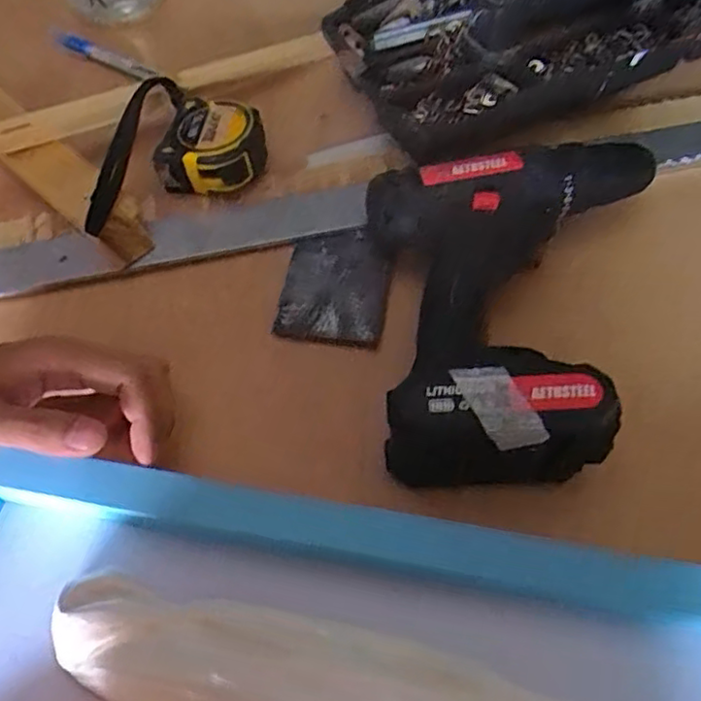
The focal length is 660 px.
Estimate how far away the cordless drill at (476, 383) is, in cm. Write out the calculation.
Endpoints: (511, 151), (511, 484)
Actual size ≈ 19.0 cm
Apparent size = 484 - 151 = 333 px
Distance = focal length * actual size / apparent size = 660 * 19.0 / 333 = 37.7 cm
